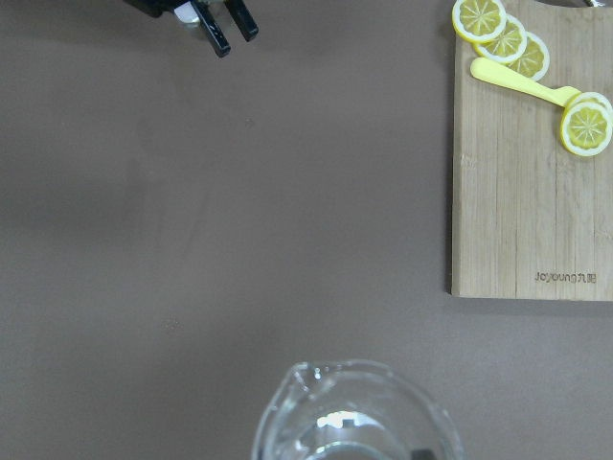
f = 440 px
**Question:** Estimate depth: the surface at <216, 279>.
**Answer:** Depth: 447 millimetres.

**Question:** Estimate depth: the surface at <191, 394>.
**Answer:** Depth: 438 millimetres.

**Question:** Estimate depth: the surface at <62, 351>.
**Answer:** Depth: 426 millimetres.

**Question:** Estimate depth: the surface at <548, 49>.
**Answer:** Depth: 484 millimetres.

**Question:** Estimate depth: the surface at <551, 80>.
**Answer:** Depth: 482 millimetres.

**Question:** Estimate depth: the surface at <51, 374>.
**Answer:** Depth: 424 millimetres.

